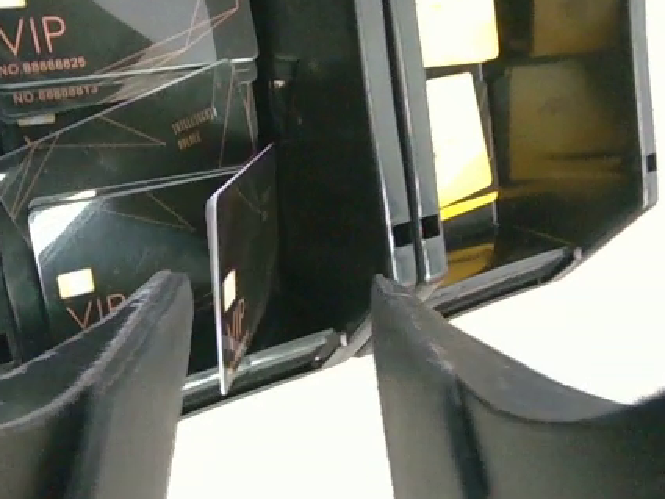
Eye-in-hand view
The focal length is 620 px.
point <487, 296> z-depth ... 10.1 inches
lens-to-point <147, 355> distance ... 4.1 inches
depth of point <553, 236> ... 11.1 inches
distance between point <17, 163> and point <553, 236> ... 8.7 inches
point <596, 199> farther than point <252, 19> by ... 2.2 inches
